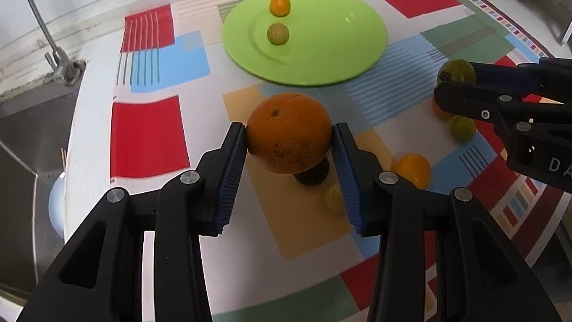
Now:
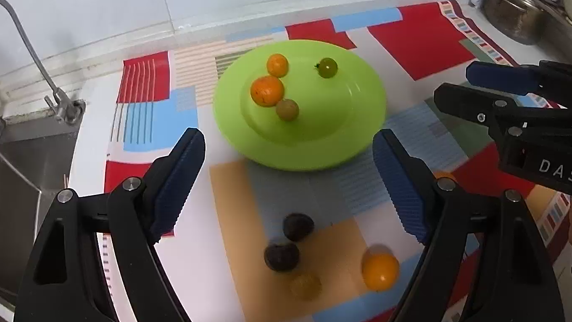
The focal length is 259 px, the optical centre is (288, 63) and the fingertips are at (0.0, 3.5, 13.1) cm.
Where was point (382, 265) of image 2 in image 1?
[413, 169]
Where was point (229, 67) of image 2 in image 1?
[233, 10]
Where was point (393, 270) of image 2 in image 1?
[425, 173]
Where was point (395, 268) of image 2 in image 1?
[426, 171]
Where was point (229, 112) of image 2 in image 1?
[239, 44]
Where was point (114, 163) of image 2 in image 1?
[122, 104]
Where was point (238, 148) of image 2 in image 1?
[252, 72]
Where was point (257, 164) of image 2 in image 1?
[271, 83]
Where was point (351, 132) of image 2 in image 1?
[358, 54]
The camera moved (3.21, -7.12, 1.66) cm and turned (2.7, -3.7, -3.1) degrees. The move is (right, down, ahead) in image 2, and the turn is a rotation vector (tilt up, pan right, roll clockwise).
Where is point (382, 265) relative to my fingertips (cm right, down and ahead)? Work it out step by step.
Same point in image 1: (413, 169)
Lens distortion: too large to triangulate
Depth: about 15.4 cm
Right of the camera: about 7.7 cm
Down from the camera: about 16.5 cm
Offset = (right, down, depth) - fingertips = (7.7, 16.5, 15.4) - (0.0, 3.5, 13.1) = (7.7, 13.0, 2.3) cm
Is that point where the fingertips would close? no
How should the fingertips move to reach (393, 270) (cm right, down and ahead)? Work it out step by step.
Same point in image 1: (425, 173)
Lens distortion: too large to triangulate
Depth: about 14.9 cm
Right of the camera: about 8.7 cm
Down from the camera: about 17.1 cm
Offset = (right, down, depth) - fingertips = (8.7, 17.1, 14.9) - (0.0, 3.5, 13.1) = (8.7, 13.6, 1.8) cm
Is that point where the fingertips would close? no
